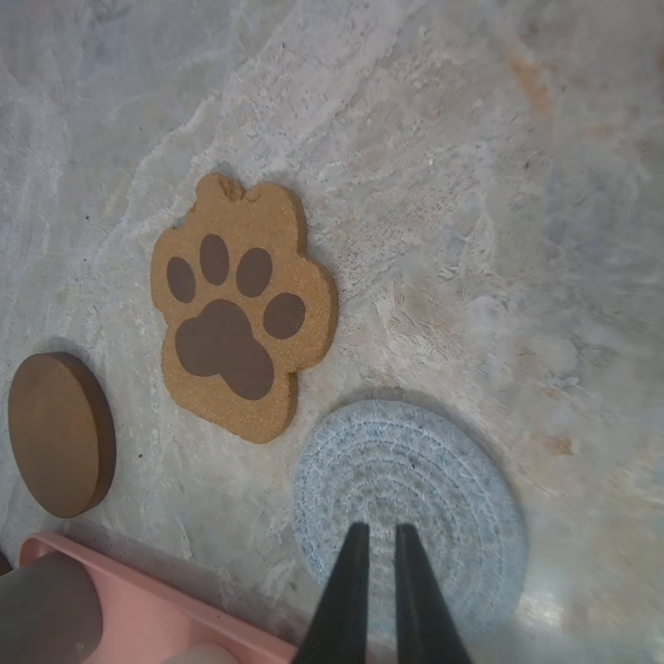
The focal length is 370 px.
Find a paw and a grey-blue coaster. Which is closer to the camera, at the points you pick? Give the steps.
Paw: at (245, 298), depth ≈ 18.5 cm
Grey-blue coaster: at (393, 466), depth ≈ 16.0 cm
Compare the depths: 16.0 < 18.5
Closer to the camera: grey-blue coaster
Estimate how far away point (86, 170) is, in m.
0.236
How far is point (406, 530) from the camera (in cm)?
8.8
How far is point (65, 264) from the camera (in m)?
0.254
